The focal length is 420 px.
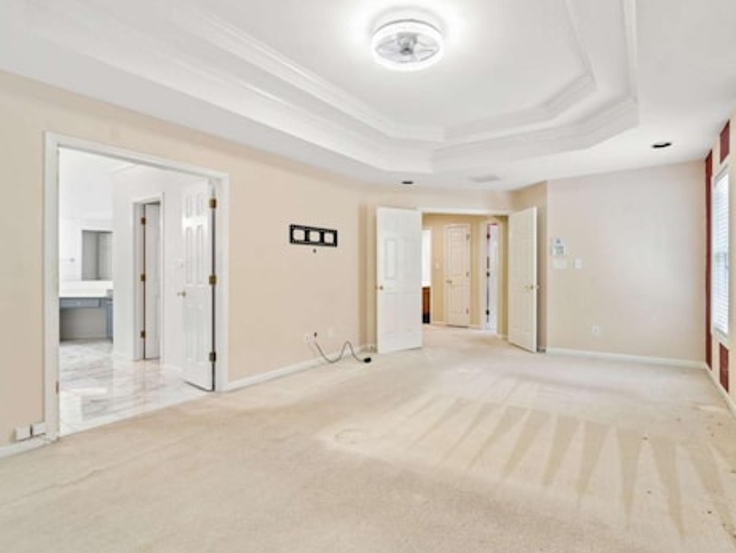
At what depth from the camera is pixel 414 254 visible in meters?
6.25

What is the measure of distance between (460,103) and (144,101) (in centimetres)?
273

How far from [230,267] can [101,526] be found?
2524mm

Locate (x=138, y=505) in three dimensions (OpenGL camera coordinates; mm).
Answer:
(-1125, -1132, -2253)

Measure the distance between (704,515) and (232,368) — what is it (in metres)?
3.78

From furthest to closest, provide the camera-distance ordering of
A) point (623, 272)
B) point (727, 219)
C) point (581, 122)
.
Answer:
1. point (623, 272)
2. point (581, 122)
3. point (727, 219)

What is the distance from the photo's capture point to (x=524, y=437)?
290 centimetres

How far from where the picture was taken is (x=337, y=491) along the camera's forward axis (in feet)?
7.54

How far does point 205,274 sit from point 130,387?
4.46 feet

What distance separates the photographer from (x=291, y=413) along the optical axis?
357cm

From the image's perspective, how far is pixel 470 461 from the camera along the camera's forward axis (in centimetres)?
258

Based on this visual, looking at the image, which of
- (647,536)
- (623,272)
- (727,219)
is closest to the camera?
(647,536)

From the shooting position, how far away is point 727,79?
2.66 meters

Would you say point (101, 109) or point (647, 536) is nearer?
point (647, 536)

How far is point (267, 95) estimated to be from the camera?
371 cm

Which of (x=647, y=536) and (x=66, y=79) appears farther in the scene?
(x=66, y=79)

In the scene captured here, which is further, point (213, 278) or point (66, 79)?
point (213, 278)

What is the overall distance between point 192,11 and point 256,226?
213cm

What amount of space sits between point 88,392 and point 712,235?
6529 millimetres

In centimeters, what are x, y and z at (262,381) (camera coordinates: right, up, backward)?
(-107, -108, -455)

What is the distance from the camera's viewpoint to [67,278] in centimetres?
936

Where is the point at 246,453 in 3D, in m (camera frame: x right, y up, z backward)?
(-0.76, -1.12, -2.83)

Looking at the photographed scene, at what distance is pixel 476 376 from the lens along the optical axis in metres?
4.58
